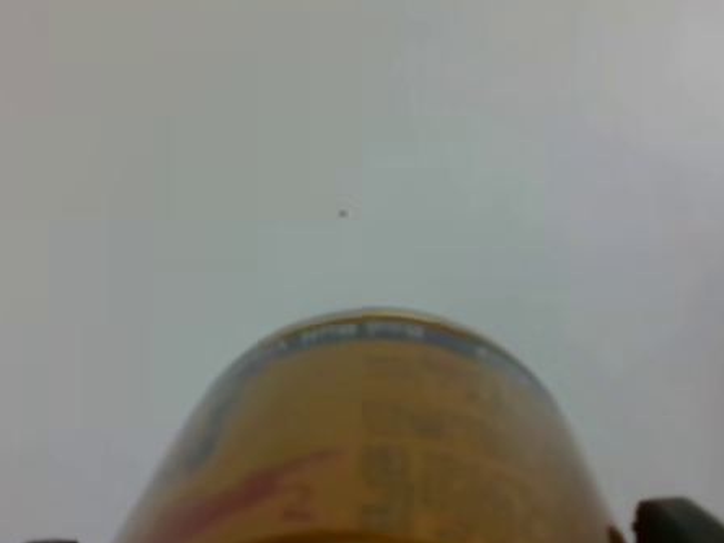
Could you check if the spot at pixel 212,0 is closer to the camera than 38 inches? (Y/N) Y
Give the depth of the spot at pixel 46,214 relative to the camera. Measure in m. The depth is 0.391 metres.
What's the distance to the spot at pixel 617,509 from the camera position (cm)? The depth is 32.0 centimetres.
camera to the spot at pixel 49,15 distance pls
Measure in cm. About 41.5 centimetres.
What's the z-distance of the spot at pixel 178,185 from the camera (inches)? It's 15.0 inches away.
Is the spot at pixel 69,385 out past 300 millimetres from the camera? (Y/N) Y
